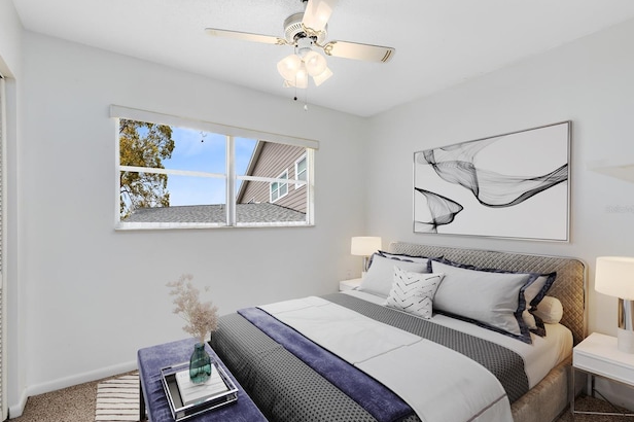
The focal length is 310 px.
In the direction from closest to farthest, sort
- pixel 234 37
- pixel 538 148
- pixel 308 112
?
pixel 234 37 < pixel 538 148 < pixel 308 112

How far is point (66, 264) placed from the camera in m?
2.34

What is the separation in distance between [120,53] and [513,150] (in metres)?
3.43

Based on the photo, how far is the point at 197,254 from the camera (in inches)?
114

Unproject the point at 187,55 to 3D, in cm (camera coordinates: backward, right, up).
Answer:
(-255, -108, 131)

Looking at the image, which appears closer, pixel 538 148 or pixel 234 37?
pixel 234 37

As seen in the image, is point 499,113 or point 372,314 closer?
point 372,314

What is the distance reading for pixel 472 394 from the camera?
4.59ft

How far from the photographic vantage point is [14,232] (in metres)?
2.00

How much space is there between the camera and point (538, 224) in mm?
2523

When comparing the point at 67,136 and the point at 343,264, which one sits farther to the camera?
the point at 343,264

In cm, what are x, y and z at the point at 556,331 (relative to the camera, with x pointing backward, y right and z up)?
(-214, 164, -83)

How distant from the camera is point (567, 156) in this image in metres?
2.37

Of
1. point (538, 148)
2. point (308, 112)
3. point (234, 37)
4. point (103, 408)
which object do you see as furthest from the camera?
point (308, 112)

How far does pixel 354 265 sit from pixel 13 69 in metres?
3.66

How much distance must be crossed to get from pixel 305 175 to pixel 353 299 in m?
1.68

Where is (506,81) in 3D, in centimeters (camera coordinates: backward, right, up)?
(-273, 168, 114)

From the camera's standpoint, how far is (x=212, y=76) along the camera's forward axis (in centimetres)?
294

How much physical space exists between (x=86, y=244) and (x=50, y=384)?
106cm

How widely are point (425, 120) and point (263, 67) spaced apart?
183 centimetres

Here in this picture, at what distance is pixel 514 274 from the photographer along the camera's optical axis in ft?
7.21

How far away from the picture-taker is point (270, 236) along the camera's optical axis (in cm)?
338

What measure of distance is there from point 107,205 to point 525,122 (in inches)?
140
